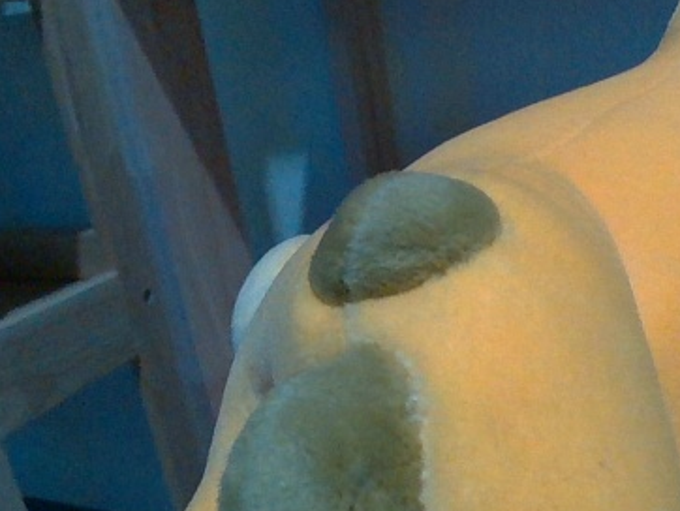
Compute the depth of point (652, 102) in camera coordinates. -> Point (652, 102) sits about 13.2 centimetres away.
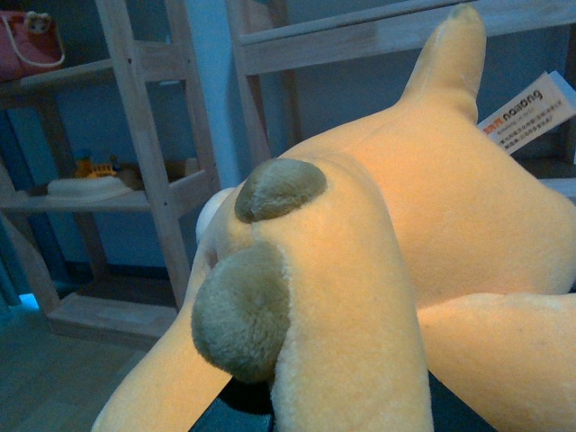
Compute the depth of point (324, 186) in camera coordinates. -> Point (324, 186) sits about 7.7 centimetres away.
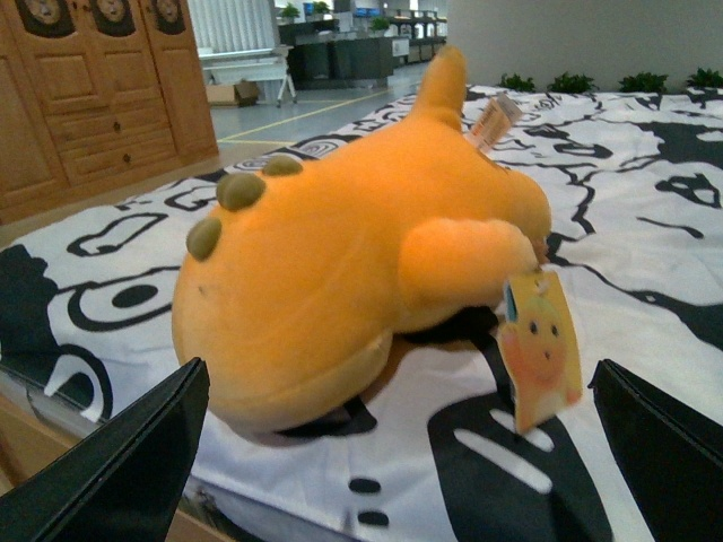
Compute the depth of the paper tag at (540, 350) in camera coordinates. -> The paper tag at (540, 350) sits about 21.2 centimetres away.
